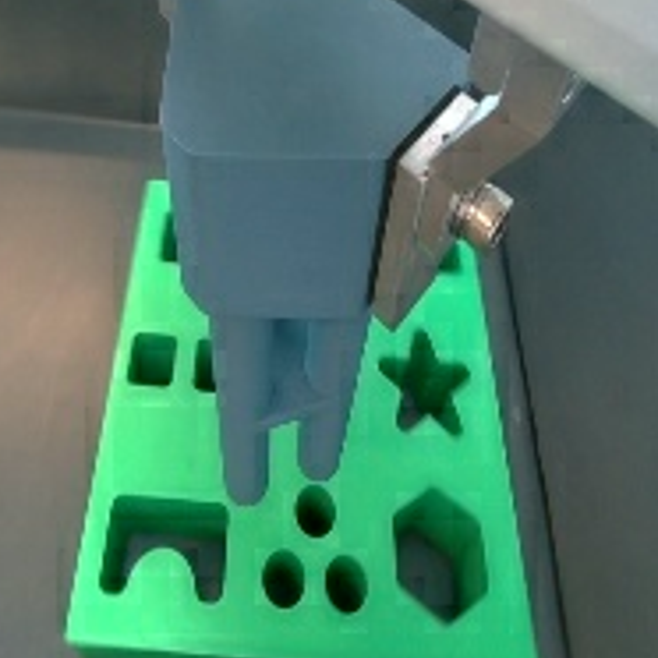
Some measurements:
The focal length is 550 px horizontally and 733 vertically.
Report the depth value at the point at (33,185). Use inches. 16.7 in
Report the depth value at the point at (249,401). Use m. 0.180 m
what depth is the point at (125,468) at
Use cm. 29.2 cm
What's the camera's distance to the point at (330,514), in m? 0.309 m
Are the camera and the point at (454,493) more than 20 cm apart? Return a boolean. true
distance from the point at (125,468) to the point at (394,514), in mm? 147 mm
